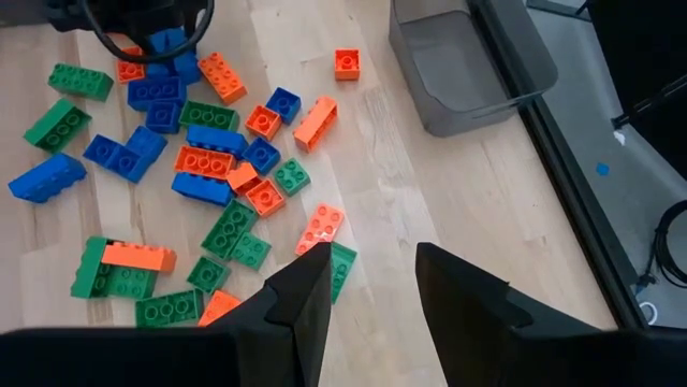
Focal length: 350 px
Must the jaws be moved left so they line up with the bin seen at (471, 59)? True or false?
False.
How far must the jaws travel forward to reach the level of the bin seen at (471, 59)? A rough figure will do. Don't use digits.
Forty-one centimetres.
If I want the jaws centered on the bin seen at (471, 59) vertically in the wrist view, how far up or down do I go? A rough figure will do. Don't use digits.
Up six centimetres.
